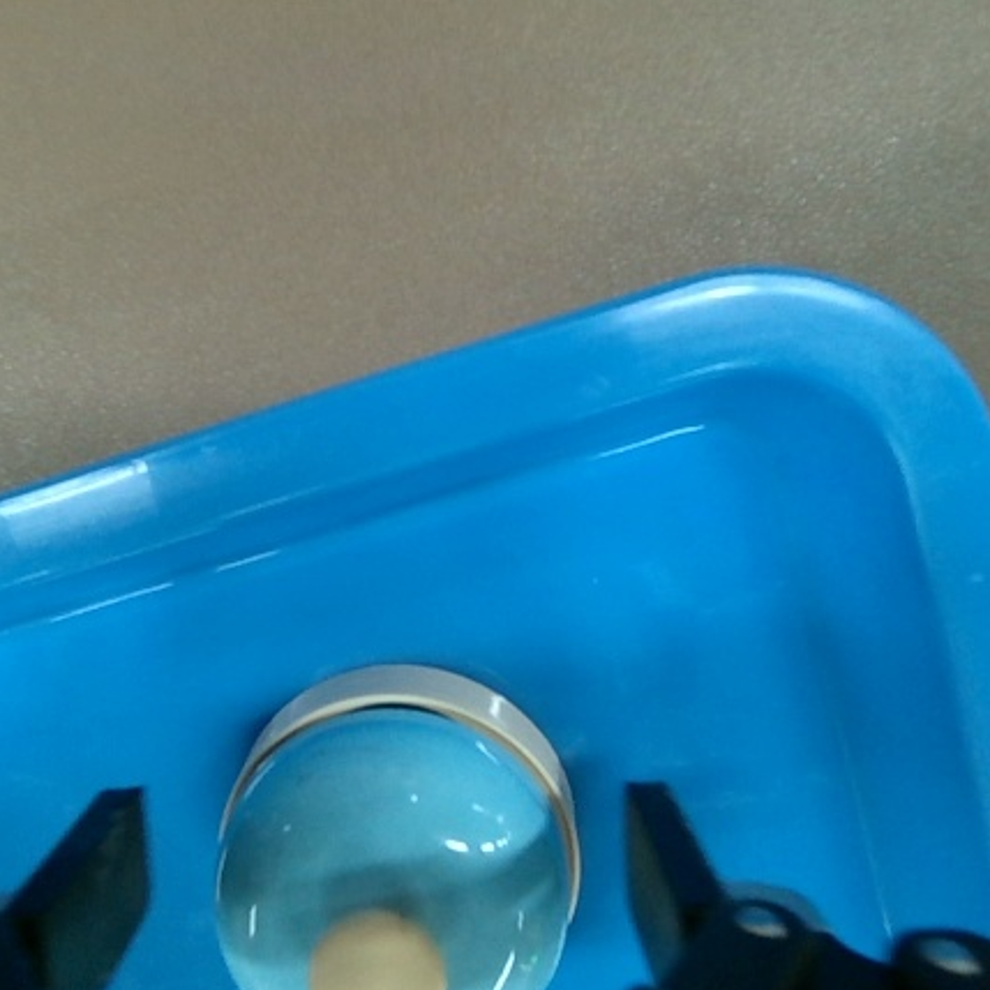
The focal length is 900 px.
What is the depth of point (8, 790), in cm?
17.1
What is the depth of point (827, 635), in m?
0.156
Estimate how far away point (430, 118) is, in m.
0.151
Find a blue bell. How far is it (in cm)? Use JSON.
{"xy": [400, 850], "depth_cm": 13.1}
